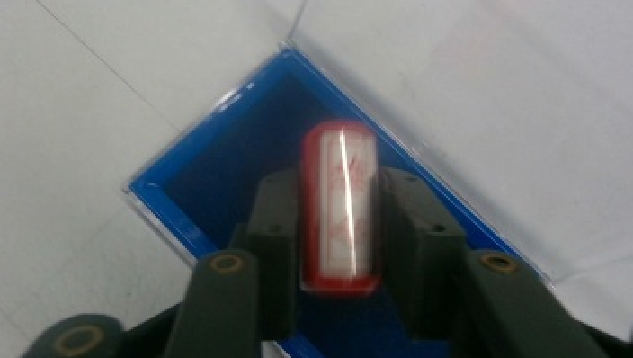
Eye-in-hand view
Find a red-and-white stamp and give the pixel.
(338, 205)

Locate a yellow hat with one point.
There isn't a yellow hat in this view.

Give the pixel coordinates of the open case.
(220, 171)

